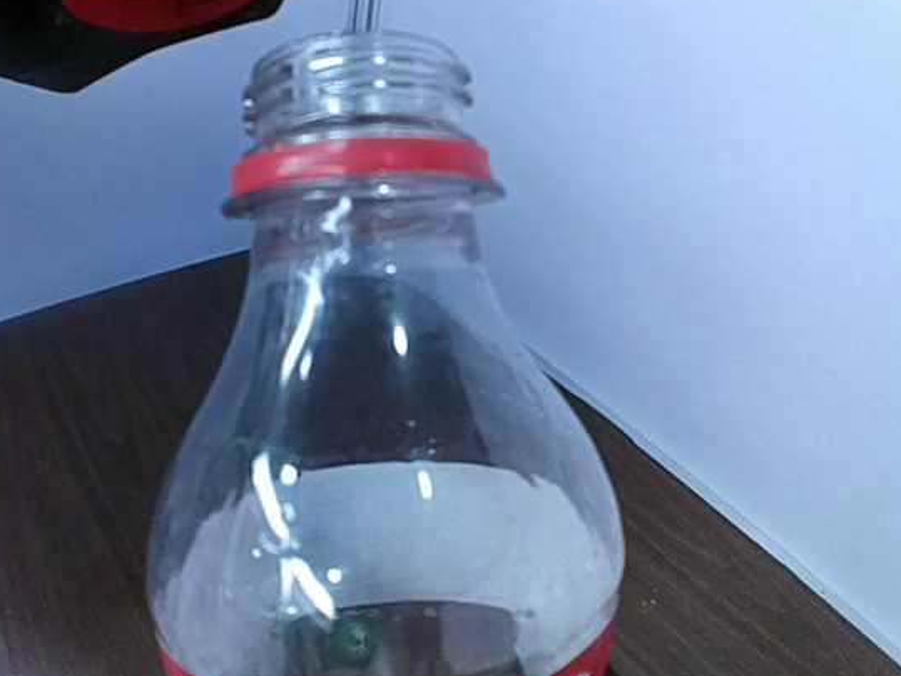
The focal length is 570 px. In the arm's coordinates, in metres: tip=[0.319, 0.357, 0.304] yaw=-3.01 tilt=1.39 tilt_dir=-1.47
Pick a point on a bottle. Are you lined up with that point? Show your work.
Bottle: pixel (388, 544)
Going straight down, the gripper lands at: (399, 627)
Gap right in the image ≈ -0.007 m
Gap up in the image ≈ -0.012 m (measured parallel to the ground, though from here the point appears above the landing spot)
Image right, in the arm's axes = (cos(yaw), sin(yaw)) = (cos(-3.01), sin(-3.01)) = (-0.991, -0.131)
Image up, in the arm's axes = (-sin(yaw), cos(yaw)) = (0.131, -0.991)
Move = gap right · image right + gap up · image up = -0.007 · (-0.991, -0.131) + (-0.012) · (0.131, -0.991) = (0.005, 0.013) m
Target = tip + move = (0.319, 0.357) + (0.005, 0.013) = (0.324, 0.370) m
Distance to move = √(0.005² + 0.013²) = 0.014 m
Lined up (within 0.02 m)? 0.014 < 0.02, so yes
